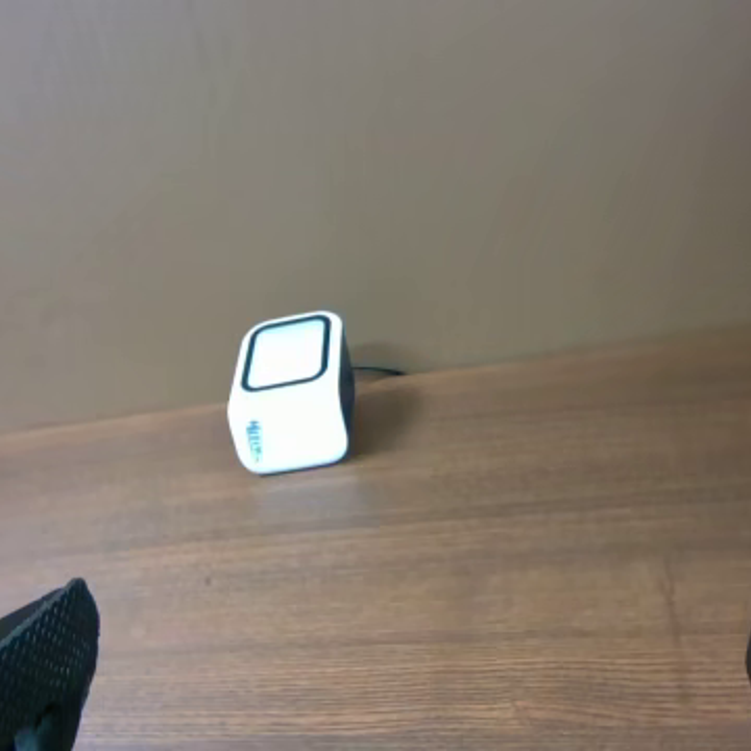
**Question:** Along the approach axis only, how far from the fingertips to the white barcode scanner?
**Answer:** 15.2 inches

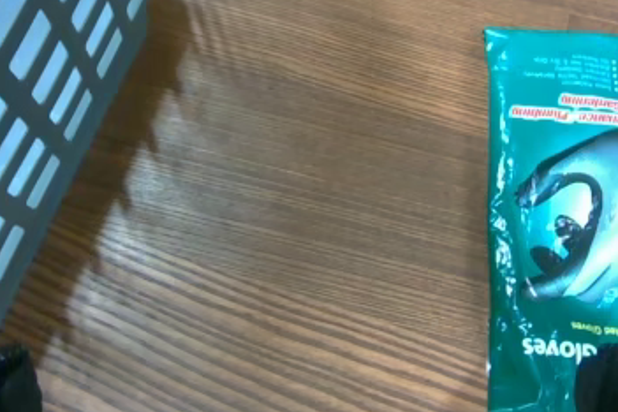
**Question:** Along the approach axis only, how far from the fingertips to the packet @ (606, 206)?
**Answer:** 7.7 inches

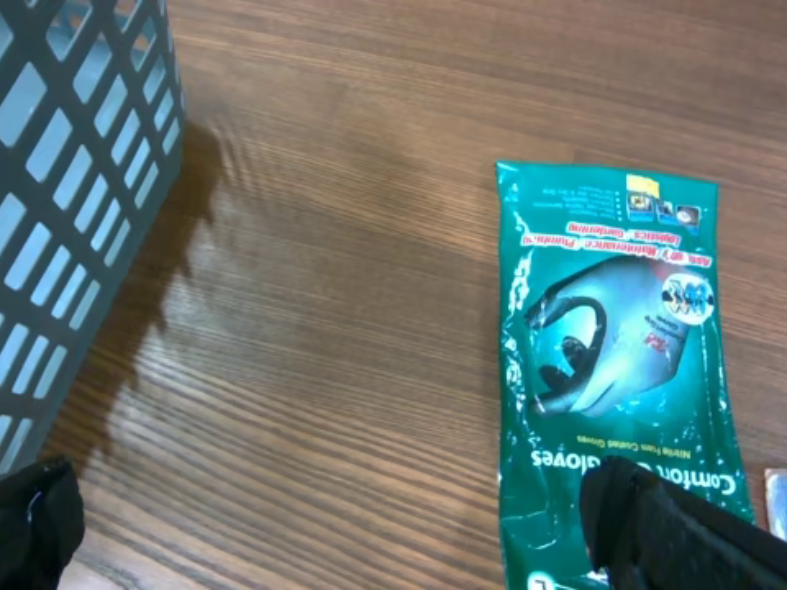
**Question:** Along the approach axis only, how far from the fingertips to the packet @ (612, 351)?
**Answer:** 7.3 inches

